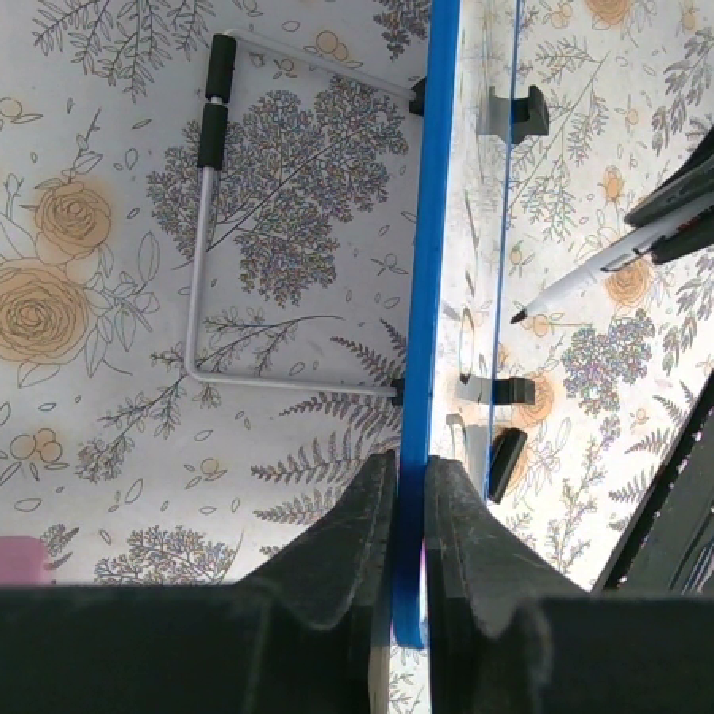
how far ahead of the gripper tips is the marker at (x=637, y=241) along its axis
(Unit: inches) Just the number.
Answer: 4.6
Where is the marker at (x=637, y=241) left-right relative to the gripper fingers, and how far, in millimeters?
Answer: 77 right
